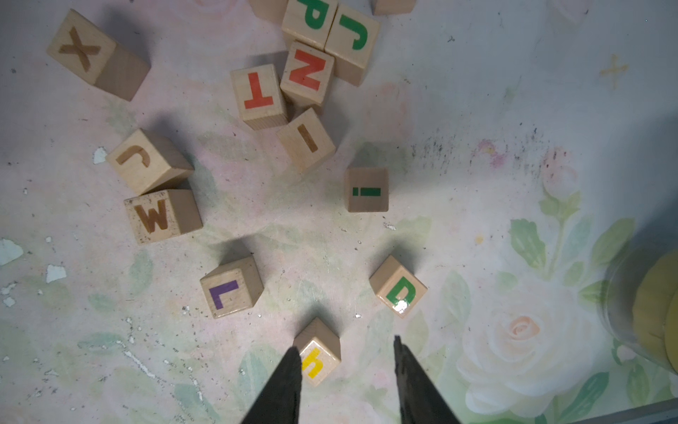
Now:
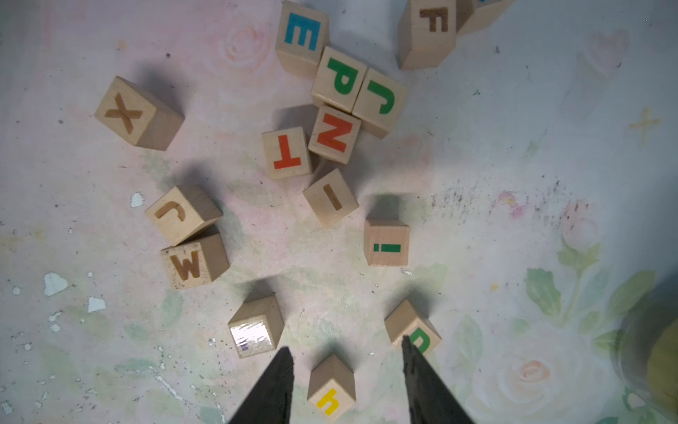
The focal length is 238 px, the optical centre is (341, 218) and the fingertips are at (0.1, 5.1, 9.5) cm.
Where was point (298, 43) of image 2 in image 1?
out of view
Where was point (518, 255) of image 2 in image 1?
[501, 205]
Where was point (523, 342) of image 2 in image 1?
[510, 297]
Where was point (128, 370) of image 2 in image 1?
[92, 347]
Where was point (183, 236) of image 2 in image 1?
[148, 184]
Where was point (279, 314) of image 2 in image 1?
[258, 277]
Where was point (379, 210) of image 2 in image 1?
[358, 161]
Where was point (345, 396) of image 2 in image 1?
[328, 356]
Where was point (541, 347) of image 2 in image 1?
[529, 301]
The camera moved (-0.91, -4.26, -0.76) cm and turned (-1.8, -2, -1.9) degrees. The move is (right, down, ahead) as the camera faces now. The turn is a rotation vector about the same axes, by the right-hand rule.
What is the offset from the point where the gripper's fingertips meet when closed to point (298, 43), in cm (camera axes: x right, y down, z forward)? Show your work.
In image 1: out of view, so can't triangulate
Depth ≈ 15.5 cm
Right of the camera ≈ -2.8 cm
Down from the camera ≈ -10.6 cm
Offset = (right, down, depth) - fingertips = (-2.8, -10.6, 15.5) - (0.1, 5.1, 9.5) = (-2.9, -15.7, 6.0) cm
If I closed now, would that point be between the fingertips? no
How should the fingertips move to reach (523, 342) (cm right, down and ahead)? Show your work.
In image 1: (510, 297)
Lens distortion: small, but non-square pixels can throw off triangulation
Depth ≈ 22.5 cm
Right of the camera ≈ 17.2 cm
Down from the camera ≈ 11.0 cm
Offset = (right, down, depth) - fingertips = (17.2, 11.0, 22.5) - (0.1, 5.1, 9.5) = (17.1, 5.9, 13.0) cm
If I closed now, would that point be between the fingertips? no
